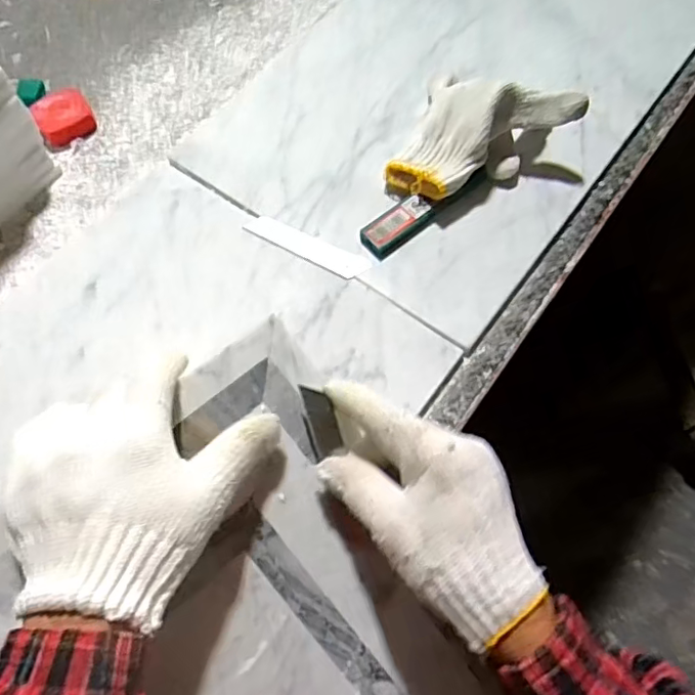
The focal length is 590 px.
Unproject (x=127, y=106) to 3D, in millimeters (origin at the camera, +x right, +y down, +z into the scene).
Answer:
(-203, -222, 540)

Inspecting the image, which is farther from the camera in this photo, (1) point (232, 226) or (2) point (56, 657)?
(1) point (232, 226)

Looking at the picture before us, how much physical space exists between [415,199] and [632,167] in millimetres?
197

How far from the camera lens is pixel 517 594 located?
0.917 ft

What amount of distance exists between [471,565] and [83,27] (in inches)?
24.20

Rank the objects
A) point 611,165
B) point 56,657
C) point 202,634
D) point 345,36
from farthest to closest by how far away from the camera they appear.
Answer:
1. point 345,36
2. point 611,165
3. point 202,634
4. point 56,657

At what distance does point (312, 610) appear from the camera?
34.5 cm

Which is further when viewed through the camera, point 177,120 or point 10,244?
point 177,120

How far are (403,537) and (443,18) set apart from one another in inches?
19.65

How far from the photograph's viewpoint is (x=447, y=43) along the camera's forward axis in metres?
0.55

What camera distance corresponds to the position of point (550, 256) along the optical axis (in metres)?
0.46

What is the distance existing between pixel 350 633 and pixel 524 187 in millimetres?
352

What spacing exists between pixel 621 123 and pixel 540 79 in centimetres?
8.1

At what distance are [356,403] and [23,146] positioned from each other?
355mm

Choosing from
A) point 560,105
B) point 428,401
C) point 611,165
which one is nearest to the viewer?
point 428,401

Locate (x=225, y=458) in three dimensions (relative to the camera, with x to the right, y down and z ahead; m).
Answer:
(-0.064, 0.058, 0.309)

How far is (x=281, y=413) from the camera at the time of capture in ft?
1.17

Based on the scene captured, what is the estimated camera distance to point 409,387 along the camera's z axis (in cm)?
40.5

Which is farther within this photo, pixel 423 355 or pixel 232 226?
pixel 232 226

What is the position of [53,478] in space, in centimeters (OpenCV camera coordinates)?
(-13.9, 6.2, 27.7)

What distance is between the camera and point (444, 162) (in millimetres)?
456

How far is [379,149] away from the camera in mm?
498

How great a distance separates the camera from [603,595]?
1.15 m
